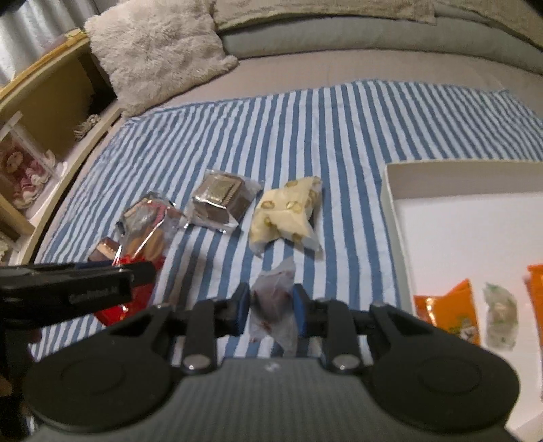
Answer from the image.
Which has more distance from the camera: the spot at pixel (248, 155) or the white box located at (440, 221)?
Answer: spot at pixel (248, 155)
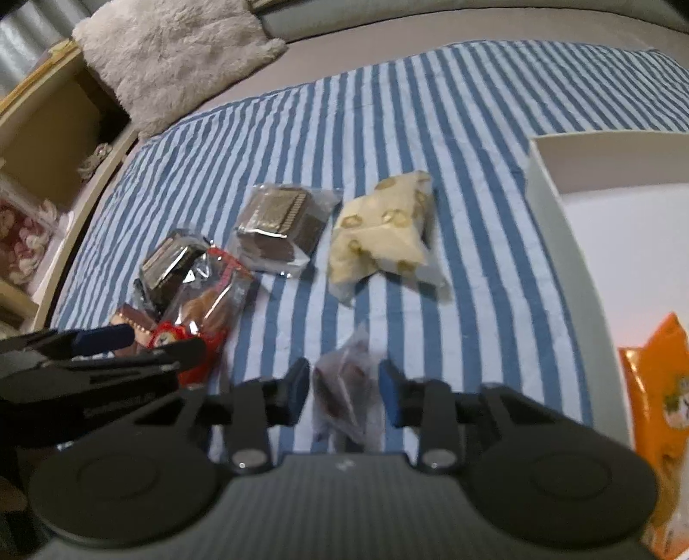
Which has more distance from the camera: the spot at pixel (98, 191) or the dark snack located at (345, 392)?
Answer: spot at pixel (98, 191)
